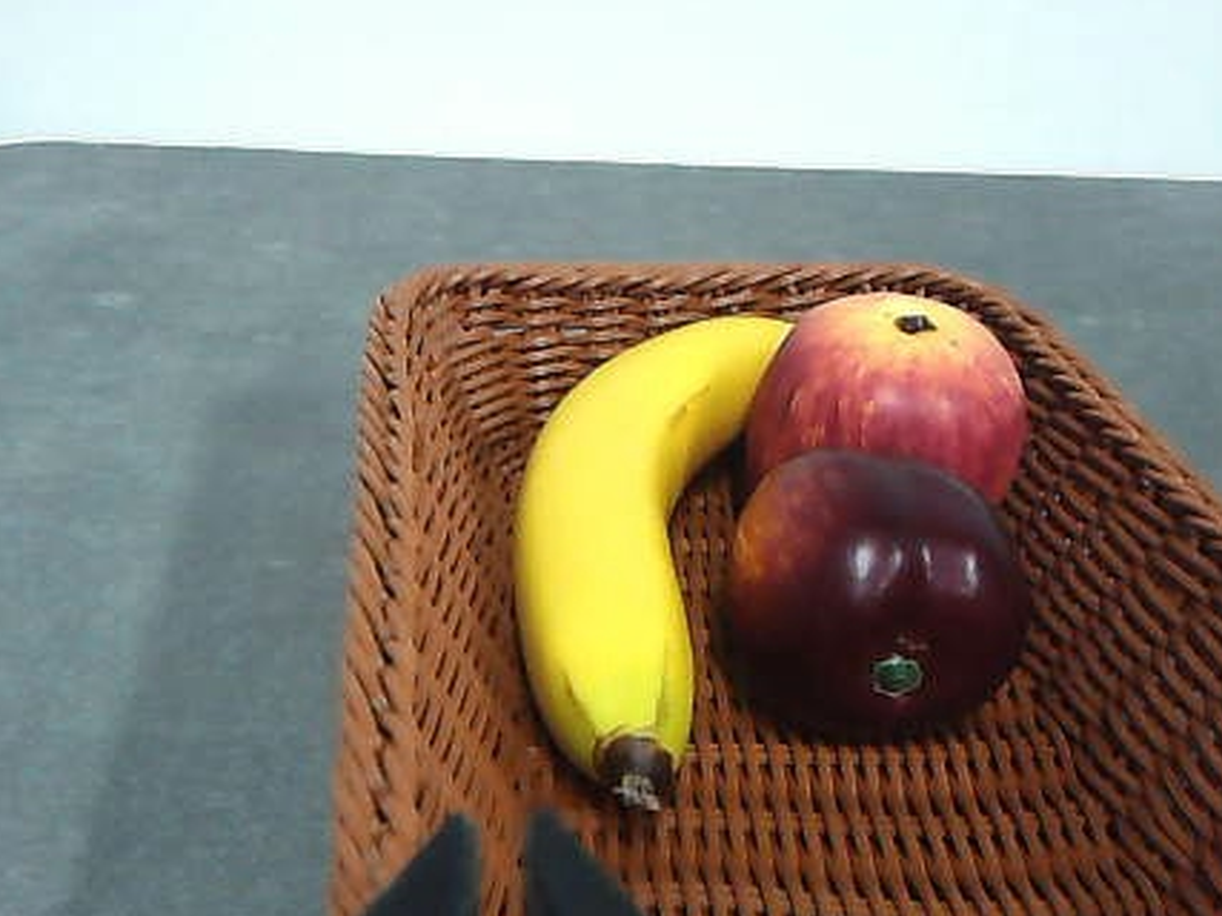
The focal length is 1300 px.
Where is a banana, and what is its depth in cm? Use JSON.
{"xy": [605, 636], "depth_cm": 27.0}
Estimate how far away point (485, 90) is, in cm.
68.3
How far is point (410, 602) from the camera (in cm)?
24.2
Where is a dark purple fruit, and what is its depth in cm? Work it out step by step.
Location: (877, 588)
Opposite edges: (732, 576), (1027, 613)
Span in the image = √((1027 - 732)² + (613 - 576)²) = 297 px
Real span ≈ 6.2 cm
Distance from the camera = focal length · real span / span in the image = 1300 · 6.2 / 297 = 27.1 cm
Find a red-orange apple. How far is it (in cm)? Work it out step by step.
Location: (877, 373)
Opposite edges: (759, 387), (1022, 400)
Span in the image = √((1022 - 759)² + (400 - 387)²) = 263 px
Real span ≈ 6.5 cm
Distance from the camera = focal length · real span / span in the image = 1300 · 6.5 / 263 = 32.1 cm
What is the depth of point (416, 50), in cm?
67.0
